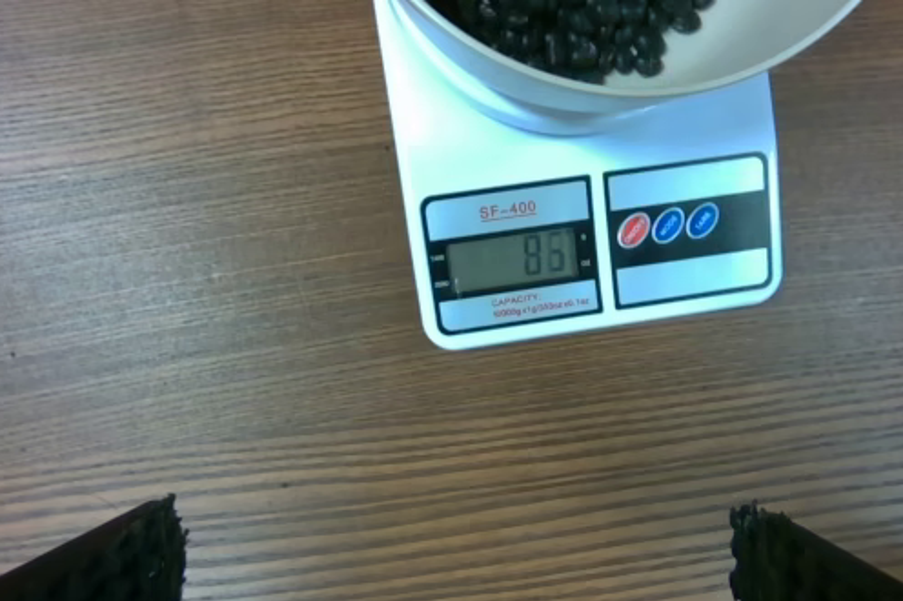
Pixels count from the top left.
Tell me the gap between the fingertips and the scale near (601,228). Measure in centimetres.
My estimate: 17.0 centimetres.
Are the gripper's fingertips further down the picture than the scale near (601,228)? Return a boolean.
True.
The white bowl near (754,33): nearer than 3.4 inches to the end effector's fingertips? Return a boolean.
False
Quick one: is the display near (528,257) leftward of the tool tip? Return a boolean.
False
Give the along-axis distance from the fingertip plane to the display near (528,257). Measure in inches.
Roughly 6.1 inches.
